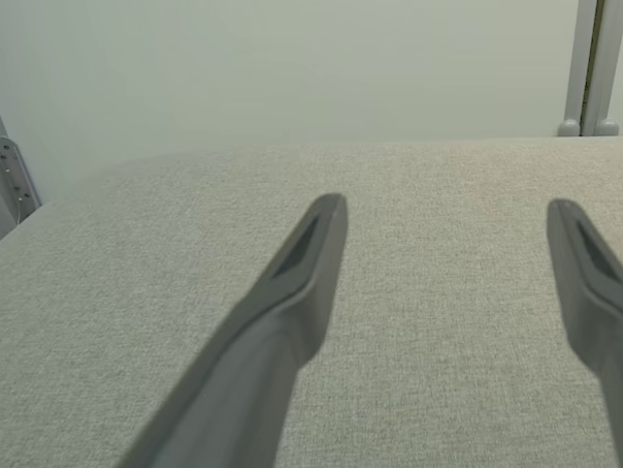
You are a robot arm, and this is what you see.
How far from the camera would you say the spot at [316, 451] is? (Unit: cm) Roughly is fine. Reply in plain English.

23 centimetres or so.

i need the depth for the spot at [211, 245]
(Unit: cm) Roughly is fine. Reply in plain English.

37 centimetres from the camera.

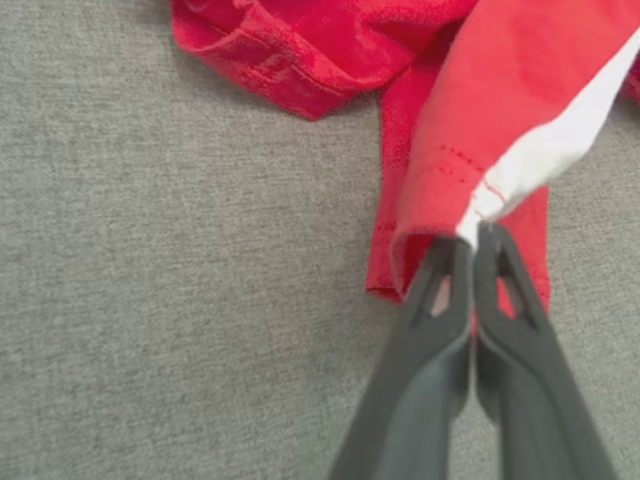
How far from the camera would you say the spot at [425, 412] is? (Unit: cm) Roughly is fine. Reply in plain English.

7 centimetres or so.

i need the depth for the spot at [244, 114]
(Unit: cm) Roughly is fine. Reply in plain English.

18 centimetres from the camera.

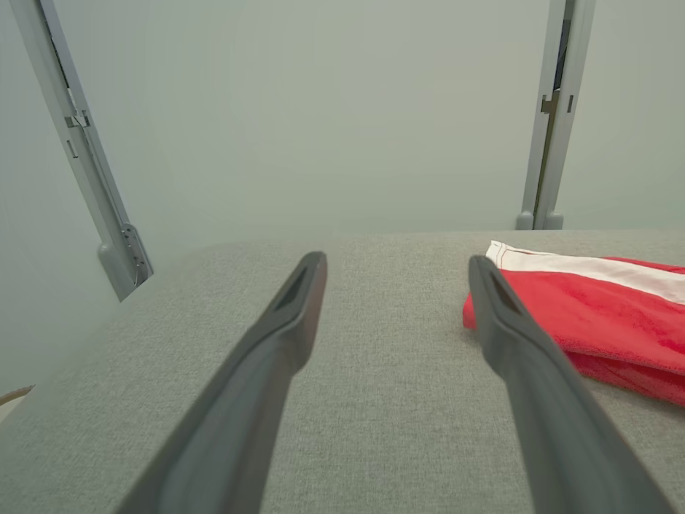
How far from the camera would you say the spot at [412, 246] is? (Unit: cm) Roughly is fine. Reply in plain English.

44 centimetres or so.

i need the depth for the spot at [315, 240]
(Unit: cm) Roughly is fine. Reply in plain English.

48 centimetres from the camera.

